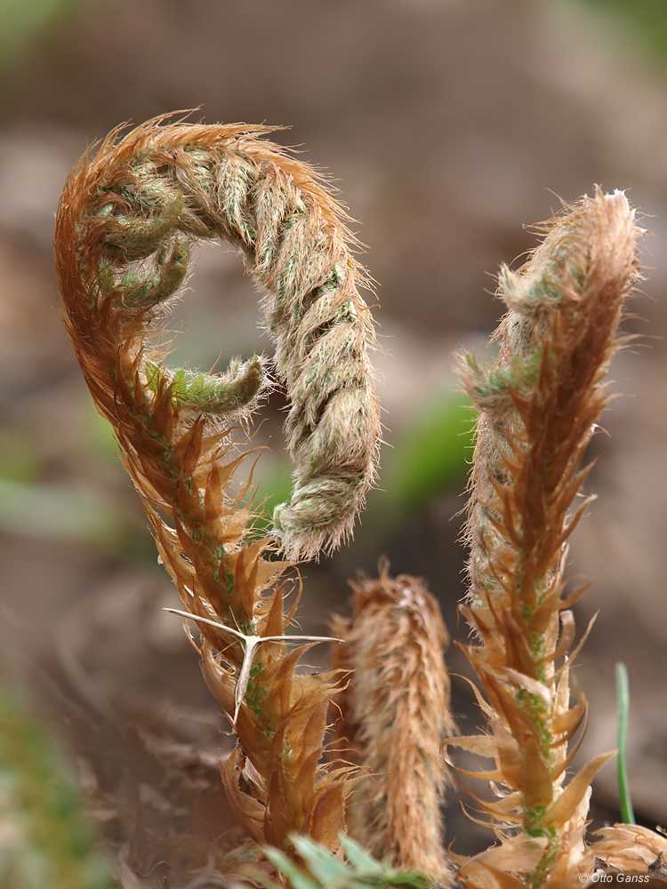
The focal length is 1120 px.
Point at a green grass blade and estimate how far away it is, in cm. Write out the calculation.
Position in the image: (622, 744)
Edge pixels: (621, 660), (626, 822)
Apparent span = sqrt((626 - 621)^2 + (822 - 660)^2) = 162 px
Physical span ≈ 2.4 cm
Depth = focal length * physical span / apparent span = 1120 * 2.4 / 162 = 16.6 cm
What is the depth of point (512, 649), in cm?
12.9
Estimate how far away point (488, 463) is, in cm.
13.5
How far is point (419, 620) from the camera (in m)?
0.175
